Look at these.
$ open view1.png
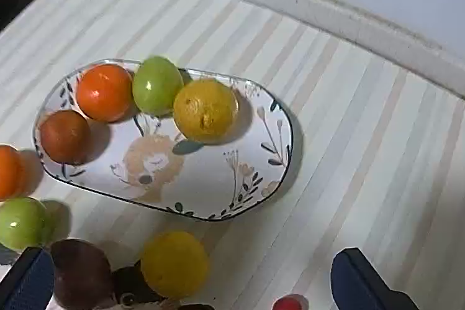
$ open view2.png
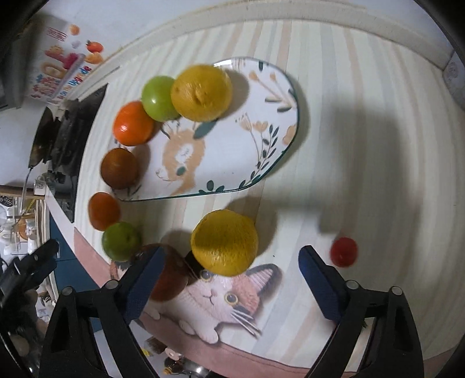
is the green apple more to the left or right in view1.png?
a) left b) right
a

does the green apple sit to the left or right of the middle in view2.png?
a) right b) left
b

